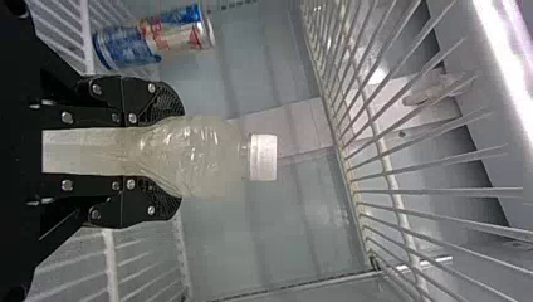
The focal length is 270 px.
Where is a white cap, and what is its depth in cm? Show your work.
Position in the image: (263, 141)
Edges: (263, 135), (263, 180)
Size in the image = 180 - 135 = 45 px
Physical size ~ 2.8 cm
Depth = focal length * physical size / size in the image = 270 * 2.8 / 45 = 16.8 cm
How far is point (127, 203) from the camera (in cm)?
13.7
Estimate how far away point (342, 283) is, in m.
0.37
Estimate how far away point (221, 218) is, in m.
0.45
